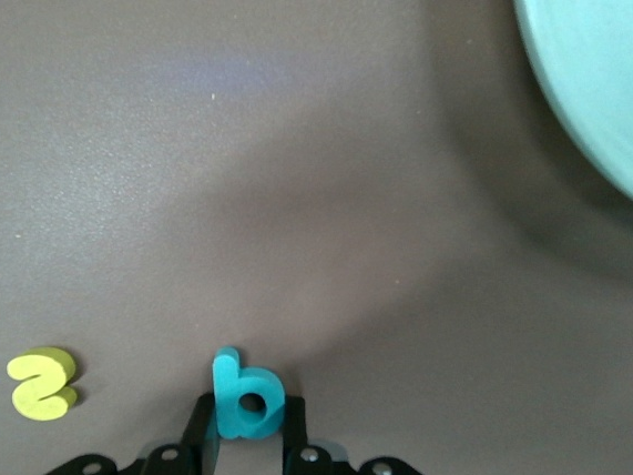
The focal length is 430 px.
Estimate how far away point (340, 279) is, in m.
0.148
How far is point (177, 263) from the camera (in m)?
0.147
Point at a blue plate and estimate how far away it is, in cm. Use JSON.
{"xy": [578, 39], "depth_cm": 12.3}
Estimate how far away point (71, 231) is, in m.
0.145
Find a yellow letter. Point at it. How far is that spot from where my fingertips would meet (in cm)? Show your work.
Where the fingertips would meet: pixel (252, 424), depth ≈ 16.4 cm
Yellow letter: pixel (46, 369), depth ≈ 14.6 cm
Forward = object depth - fingertip depth = 14.6 - 16.4 = -1.8 cm
Right of the fingertips ≈ -7.0 cm
Down from the fingertips ≈ -2.5 cm
Total distance = √(forward² + right² + down²) = √((-1.8)² + (-7.0)² + (-2.5)²) = 7.6 cm
